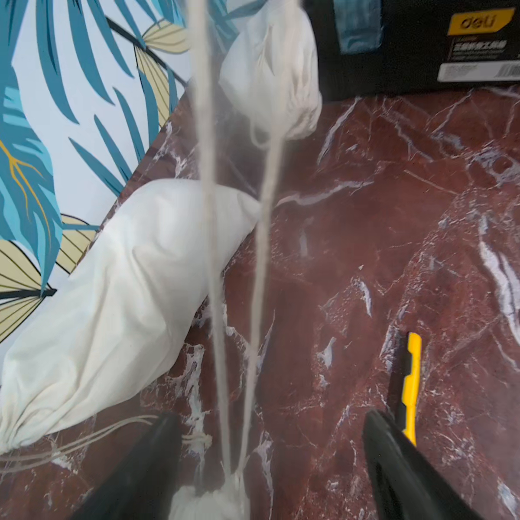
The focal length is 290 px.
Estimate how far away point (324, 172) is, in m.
0.359
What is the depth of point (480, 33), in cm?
28.7
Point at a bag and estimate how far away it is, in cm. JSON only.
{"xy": [102, 340], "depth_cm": 22.6}
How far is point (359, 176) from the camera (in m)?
0.339
